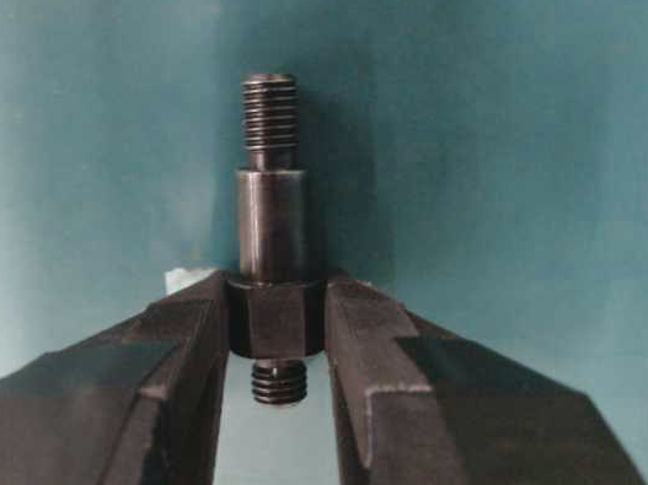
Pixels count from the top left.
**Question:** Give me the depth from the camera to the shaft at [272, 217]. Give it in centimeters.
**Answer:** 15.6 centimeters

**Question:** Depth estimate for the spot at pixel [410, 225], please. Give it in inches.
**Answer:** 6.4 inches

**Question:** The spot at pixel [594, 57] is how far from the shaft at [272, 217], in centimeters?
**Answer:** 7.0 centimeters

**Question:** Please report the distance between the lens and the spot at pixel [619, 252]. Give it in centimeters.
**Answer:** 17.0 centimeters

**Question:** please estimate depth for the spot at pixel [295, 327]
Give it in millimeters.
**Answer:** 156 millimeters

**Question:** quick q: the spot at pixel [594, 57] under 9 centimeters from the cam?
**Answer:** Nope

